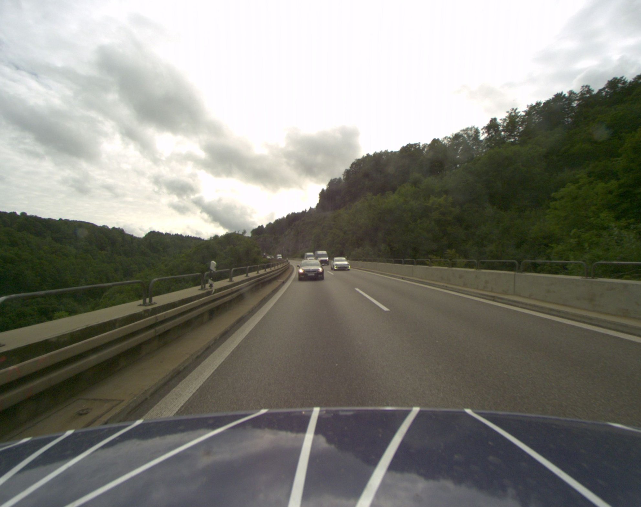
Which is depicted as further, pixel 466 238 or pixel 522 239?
pixel 466 238

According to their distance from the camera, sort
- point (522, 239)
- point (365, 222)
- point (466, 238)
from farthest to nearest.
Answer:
point (365, 222) > point (466, 238) > point (522, 239)

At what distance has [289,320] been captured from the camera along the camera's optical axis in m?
7.90

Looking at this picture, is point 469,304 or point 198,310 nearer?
point 198,310

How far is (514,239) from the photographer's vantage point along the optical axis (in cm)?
4769

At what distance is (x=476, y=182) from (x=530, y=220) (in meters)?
19.6

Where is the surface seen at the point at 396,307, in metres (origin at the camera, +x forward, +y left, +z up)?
(9.23, -2.37, -1.70)

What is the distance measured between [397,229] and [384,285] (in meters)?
44.3

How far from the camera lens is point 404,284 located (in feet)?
53.0

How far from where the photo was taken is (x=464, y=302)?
9.73 meters

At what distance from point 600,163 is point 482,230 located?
3194cm

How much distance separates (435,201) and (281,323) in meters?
62.4

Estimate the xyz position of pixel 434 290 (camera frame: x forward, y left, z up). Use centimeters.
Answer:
(1324, -510, -166)

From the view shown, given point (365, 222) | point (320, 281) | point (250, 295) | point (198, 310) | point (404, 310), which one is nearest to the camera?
point (198, 310)

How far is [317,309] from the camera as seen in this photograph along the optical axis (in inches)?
366

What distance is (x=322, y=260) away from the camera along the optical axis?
5439cm

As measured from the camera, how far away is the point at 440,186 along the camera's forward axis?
71810 mm

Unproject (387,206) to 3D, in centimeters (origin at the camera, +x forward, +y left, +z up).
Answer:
(6514, -1478, 1017)

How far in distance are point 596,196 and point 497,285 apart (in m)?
26.1

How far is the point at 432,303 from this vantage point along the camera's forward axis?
32.5 feet

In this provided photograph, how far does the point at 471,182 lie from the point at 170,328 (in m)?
75.1

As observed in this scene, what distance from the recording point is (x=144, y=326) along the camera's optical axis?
428cm

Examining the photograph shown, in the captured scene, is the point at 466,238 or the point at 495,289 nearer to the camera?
the point at 495,289
